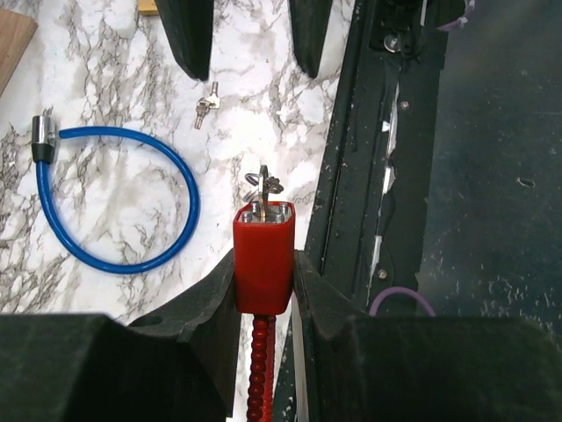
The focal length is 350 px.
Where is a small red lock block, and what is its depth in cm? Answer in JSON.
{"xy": [264, 245], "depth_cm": 10.4}
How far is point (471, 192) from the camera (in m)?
0.466
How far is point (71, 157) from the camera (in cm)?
45.2
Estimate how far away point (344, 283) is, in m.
0.436
